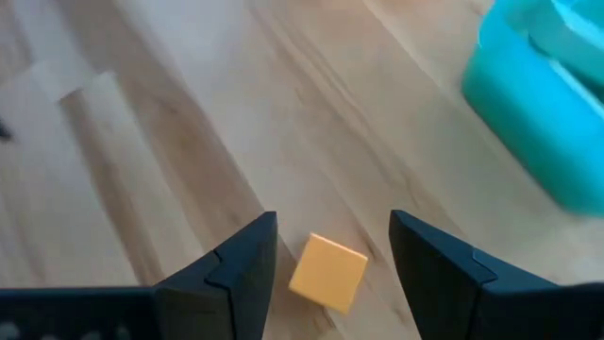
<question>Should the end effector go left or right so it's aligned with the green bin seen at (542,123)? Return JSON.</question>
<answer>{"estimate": "right"}</answer>
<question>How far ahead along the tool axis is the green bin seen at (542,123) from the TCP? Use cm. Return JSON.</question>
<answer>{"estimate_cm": 5.1}</answer>
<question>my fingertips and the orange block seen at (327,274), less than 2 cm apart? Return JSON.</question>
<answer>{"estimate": false}</answer>
